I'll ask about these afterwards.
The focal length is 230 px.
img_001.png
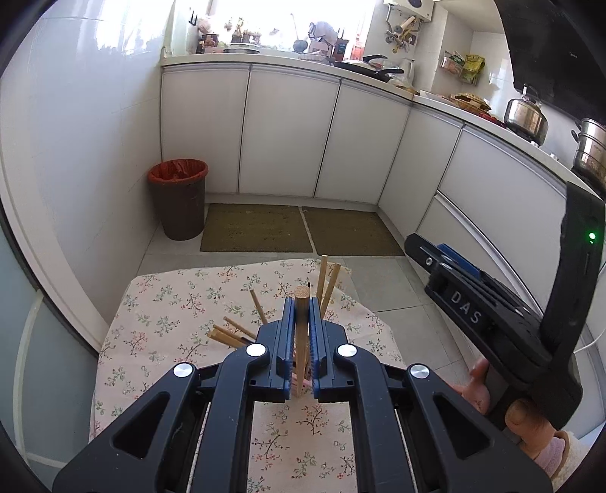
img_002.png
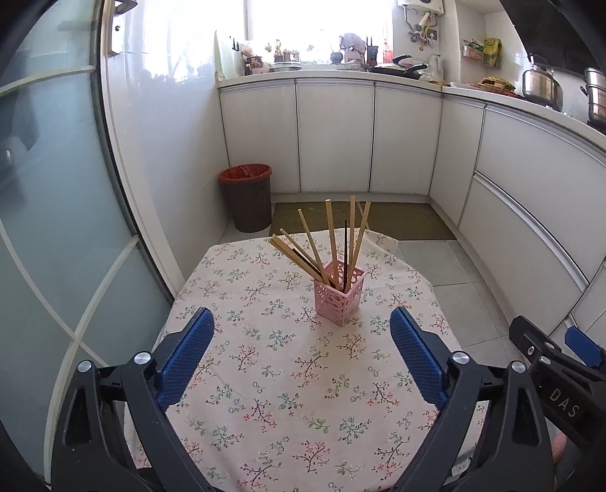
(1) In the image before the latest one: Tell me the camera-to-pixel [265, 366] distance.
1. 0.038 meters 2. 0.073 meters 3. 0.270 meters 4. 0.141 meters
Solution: 2. 0.073 meters
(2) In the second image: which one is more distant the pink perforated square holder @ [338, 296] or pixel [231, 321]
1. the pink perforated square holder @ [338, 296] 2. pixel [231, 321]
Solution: 2. pixel [231, 321]
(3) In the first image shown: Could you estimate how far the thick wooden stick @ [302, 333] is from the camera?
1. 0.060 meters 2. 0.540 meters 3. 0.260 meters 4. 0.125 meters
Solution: 4. 0.125 meters
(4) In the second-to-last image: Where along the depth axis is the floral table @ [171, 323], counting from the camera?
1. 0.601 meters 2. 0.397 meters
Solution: 2. 0.397 meters
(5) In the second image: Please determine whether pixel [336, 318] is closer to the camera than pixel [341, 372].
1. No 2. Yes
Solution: 1. No
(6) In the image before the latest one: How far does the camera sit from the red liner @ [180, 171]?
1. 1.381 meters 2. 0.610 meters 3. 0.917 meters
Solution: 3. 0.917 meters
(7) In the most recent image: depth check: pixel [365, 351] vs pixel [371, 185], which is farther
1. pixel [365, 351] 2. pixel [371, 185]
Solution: 2. pixel [371, 185]
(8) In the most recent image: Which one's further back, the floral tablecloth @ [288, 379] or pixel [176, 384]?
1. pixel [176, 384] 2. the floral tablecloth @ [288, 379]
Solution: 2. the floral tablecloth @ [288, 379]
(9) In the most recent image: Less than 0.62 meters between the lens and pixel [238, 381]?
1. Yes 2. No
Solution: 1. Yes
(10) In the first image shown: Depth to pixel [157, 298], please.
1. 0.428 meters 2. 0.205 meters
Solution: 1. 0.428 meters
